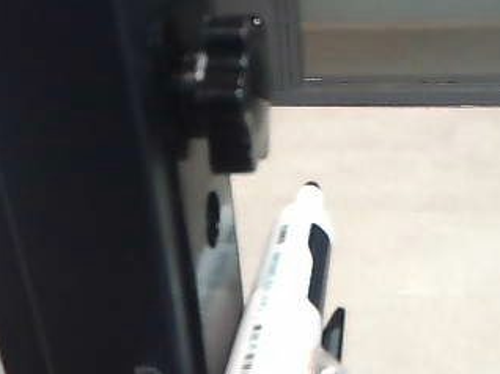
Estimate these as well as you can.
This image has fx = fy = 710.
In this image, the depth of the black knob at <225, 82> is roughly 0.092 meters.
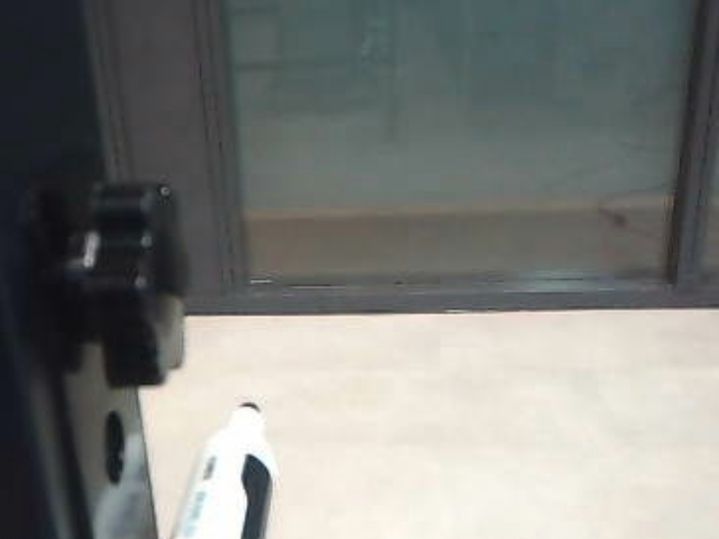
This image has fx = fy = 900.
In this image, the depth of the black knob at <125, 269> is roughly 0.090 meters.
